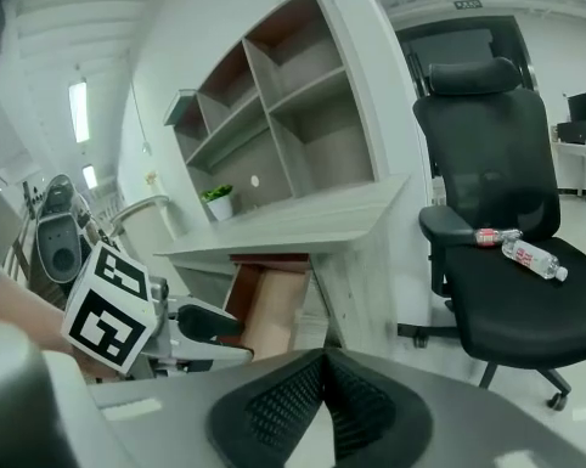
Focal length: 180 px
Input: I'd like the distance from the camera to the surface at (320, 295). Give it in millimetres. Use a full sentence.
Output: The depth of the surface at (320, 295) is 247 millimetres.
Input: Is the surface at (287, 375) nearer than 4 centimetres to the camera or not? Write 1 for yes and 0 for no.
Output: 0
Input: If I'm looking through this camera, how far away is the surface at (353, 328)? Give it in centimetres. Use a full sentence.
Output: In this image, the depth of the surface at (353, 328) is roughly 29.1 centimetres.
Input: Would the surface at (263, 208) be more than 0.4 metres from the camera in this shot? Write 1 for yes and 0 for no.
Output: 1
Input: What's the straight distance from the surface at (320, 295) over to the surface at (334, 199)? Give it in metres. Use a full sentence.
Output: The 3D distance between the surface at (320, 295) and the surface at (334, 199) comes to 0.171 metres.
